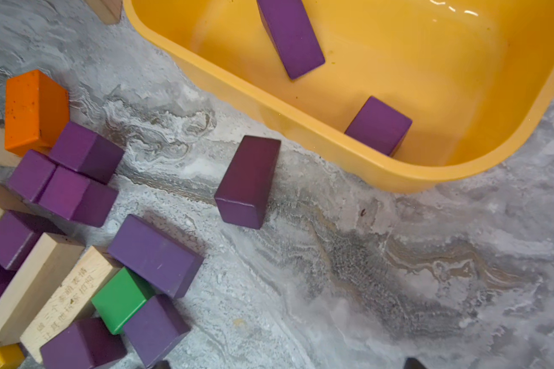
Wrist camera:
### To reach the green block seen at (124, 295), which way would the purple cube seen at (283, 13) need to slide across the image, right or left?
Left.

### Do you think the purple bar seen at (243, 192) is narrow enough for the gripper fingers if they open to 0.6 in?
No.

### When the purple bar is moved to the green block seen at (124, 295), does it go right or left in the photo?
Left.

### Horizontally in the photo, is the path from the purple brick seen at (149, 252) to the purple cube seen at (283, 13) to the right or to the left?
Right.

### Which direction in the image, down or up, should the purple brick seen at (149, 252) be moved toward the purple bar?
Up.

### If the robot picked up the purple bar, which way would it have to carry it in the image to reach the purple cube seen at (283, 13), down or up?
Up.

